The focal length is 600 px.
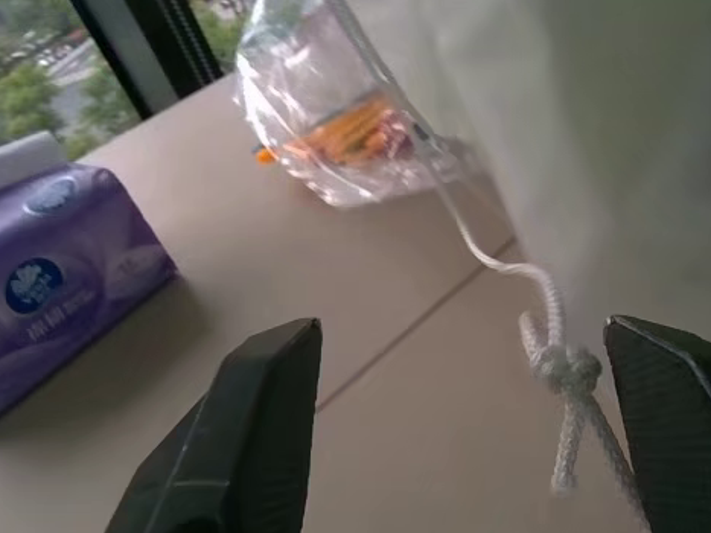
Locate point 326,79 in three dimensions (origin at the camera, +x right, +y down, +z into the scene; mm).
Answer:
(-17, -117, 389)

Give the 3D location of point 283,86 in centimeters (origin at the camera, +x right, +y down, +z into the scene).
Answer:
(-4.5, -11.5, 39.7)

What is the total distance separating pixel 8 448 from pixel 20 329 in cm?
5.8

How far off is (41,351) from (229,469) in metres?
0.302

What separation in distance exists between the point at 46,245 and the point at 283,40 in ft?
0.666

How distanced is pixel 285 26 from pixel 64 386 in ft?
0.870

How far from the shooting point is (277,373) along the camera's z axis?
7.6 centimetres

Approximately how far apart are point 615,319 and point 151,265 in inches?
11.99

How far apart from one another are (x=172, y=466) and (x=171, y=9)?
1.151 metres

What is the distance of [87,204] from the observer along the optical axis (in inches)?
12.73

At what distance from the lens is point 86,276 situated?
1.079 feet

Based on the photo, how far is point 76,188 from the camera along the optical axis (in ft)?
1.064

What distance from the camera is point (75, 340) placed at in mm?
335

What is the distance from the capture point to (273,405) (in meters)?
0.072

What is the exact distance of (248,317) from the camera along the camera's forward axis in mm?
318

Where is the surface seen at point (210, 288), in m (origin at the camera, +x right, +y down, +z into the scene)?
(-0.082, 0.013, 0.353)

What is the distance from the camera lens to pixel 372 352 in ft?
0.858

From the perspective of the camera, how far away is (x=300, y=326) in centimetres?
9.0
